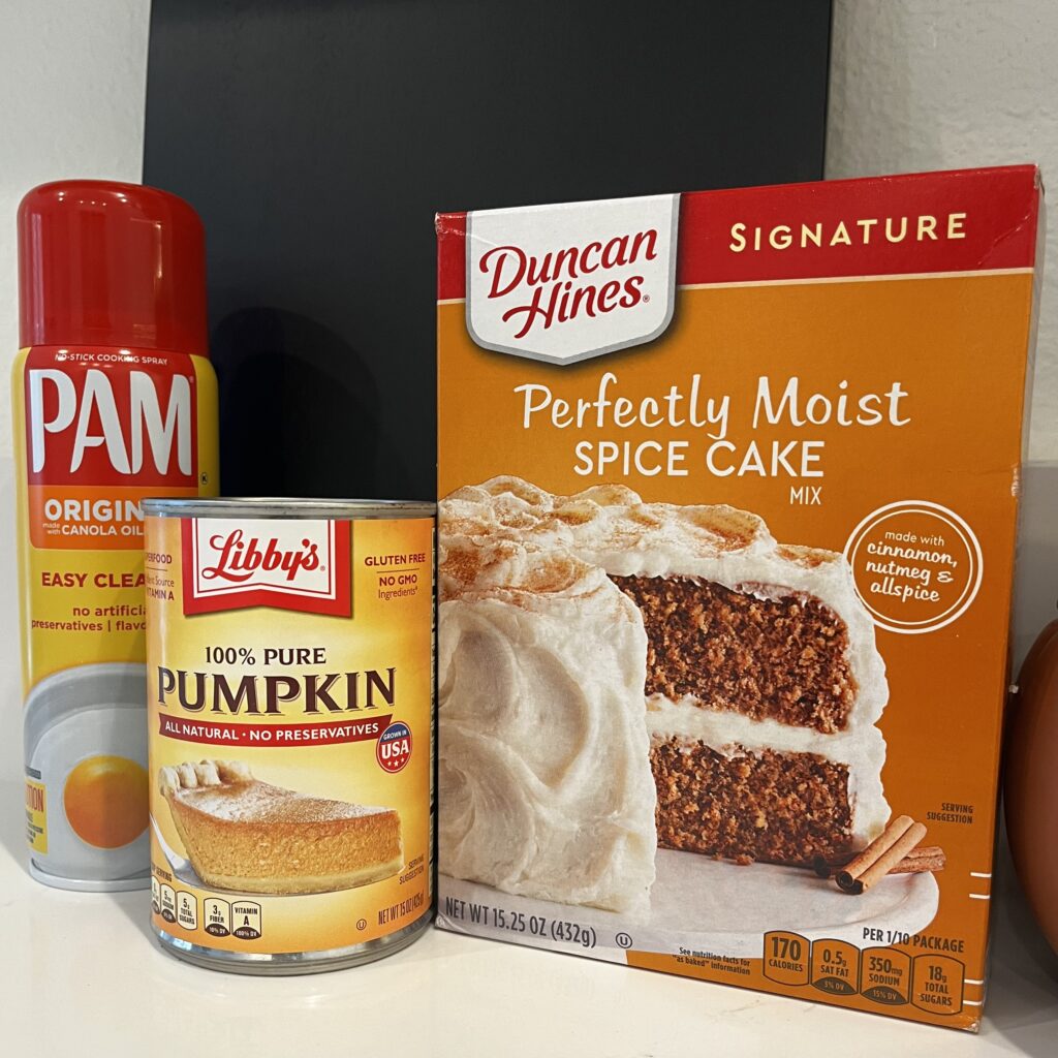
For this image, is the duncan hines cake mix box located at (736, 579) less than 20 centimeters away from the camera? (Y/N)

N

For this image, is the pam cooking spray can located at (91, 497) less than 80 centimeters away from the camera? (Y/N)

Y

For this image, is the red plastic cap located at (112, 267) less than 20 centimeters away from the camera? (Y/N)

N

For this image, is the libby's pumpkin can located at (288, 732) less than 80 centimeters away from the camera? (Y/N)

Y

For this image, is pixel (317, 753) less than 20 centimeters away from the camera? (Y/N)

N

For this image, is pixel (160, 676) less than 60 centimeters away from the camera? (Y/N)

Y

